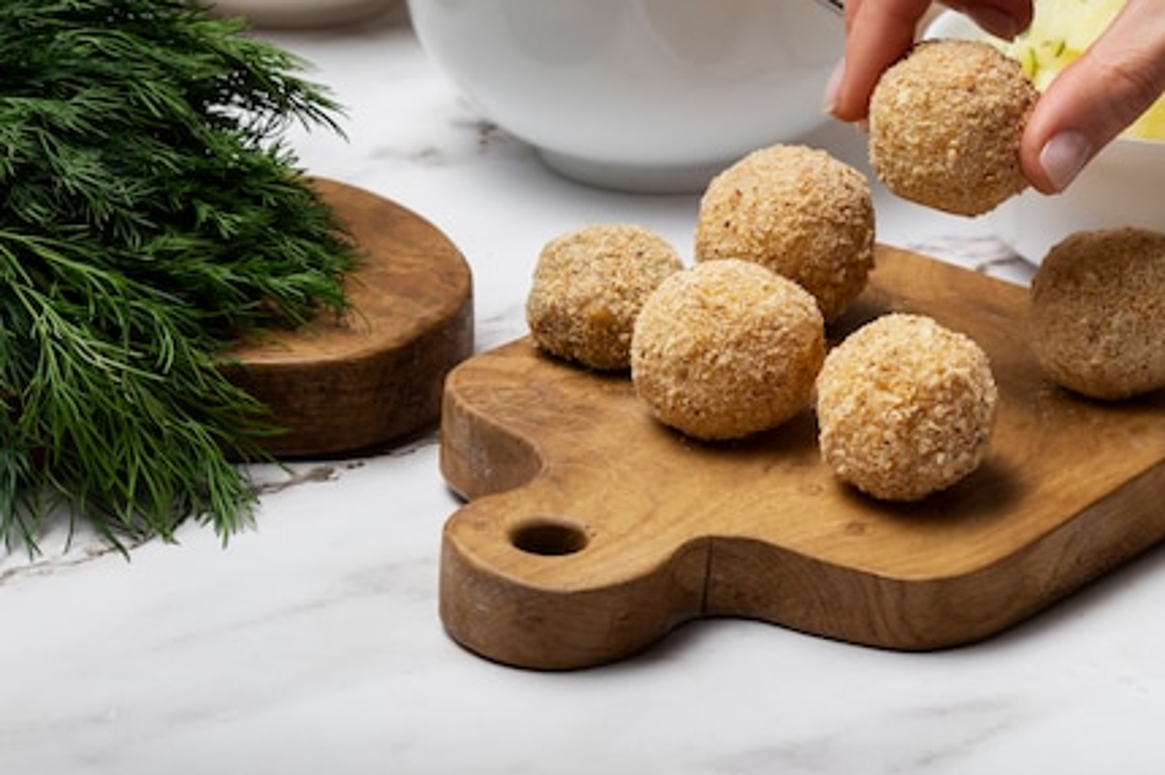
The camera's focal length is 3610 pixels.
the breaded croquette ball seen at column 727, row 350 depth from viewpoint	87.4 centimeters
the round breadcrumb-coated ball seen at column 906, row 407 distance from lens	85.2 centimeters
the spot at pixel column 816, row 50 depth value	105.4 centimeters
the spot at pixel column 984, row 163 distance from lens	89.8 centimeters
the spot at pixel column 602, row 60 depth estimate	103.4 centimeters
estimated depth of the spot at pixel column 109, row 172	91.7 centimeters
the breaded croquette ball seen at column 727, row 350 to the round breadcrumb-coated ball seen at column 906, row 407 straight line	5.0 centimeters
